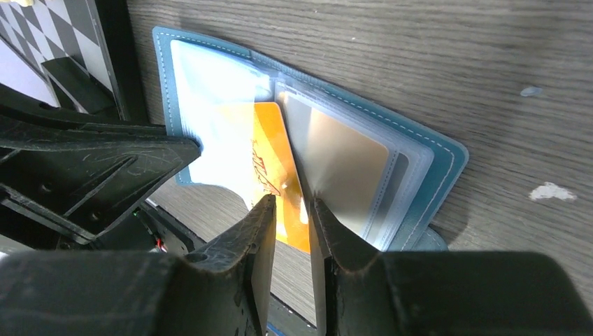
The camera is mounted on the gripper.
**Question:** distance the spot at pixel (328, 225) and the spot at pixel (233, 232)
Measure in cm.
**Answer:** Around 3.1 cm.

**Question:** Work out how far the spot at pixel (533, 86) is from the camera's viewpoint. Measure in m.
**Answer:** Around 0.081 m.

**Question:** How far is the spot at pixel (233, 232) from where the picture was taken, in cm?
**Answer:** Around 9.7 cm.

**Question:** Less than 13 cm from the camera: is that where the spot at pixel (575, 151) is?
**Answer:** Yes.

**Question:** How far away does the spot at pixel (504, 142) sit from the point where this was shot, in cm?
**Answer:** Around 9.2 cm.

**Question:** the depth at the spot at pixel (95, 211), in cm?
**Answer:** Around 17.9 cm.

